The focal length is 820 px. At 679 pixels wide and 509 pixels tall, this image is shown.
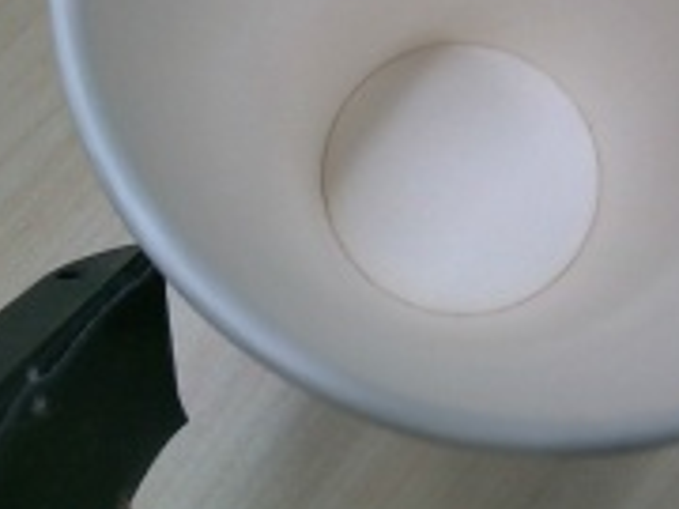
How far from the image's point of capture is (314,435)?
17.2 centimetres

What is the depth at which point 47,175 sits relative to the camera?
0.181 meters

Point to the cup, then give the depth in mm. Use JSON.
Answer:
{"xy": [458, 171], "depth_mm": 167}

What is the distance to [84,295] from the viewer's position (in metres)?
0.081

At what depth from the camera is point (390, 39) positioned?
0.162 metres

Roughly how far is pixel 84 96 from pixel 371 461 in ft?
0.400

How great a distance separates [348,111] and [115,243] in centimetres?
5.7

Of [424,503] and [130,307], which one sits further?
[424,503]

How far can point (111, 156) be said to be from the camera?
0.064 metres

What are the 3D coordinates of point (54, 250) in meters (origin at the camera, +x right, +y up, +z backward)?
(-0.059, 0.001, -0.179)

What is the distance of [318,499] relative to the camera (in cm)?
17.1

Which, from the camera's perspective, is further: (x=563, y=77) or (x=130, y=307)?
(x=563, y=77)

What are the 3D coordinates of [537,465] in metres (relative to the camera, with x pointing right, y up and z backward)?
(0.042, -0.044, -0.169)

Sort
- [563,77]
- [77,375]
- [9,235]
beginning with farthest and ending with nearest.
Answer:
[9,235] → [563,77] → [77,375]

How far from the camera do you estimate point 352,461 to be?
0.561 feet

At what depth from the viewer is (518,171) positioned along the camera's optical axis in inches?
6.51

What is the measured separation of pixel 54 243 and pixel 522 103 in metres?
0.102

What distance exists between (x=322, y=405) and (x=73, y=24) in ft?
0.387
